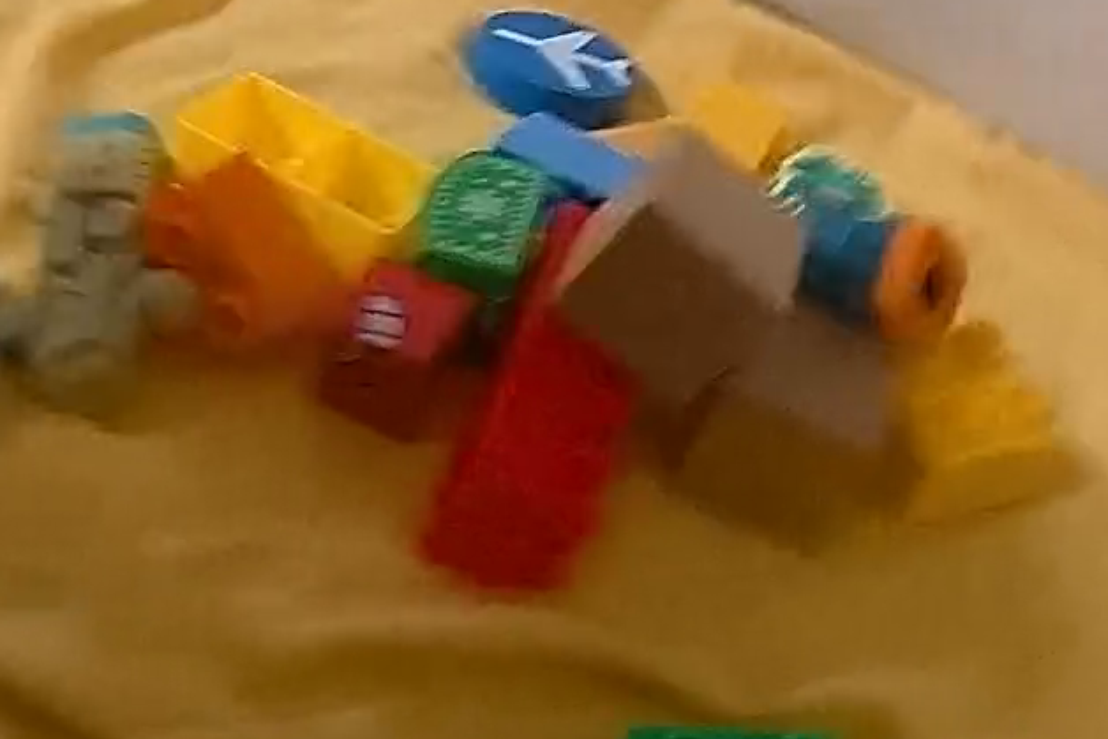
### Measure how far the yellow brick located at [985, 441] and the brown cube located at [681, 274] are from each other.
7 cm.

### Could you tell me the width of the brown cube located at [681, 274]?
3 cm.

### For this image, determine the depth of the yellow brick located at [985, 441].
23 cm.

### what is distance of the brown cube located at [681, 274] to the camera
20 cm.

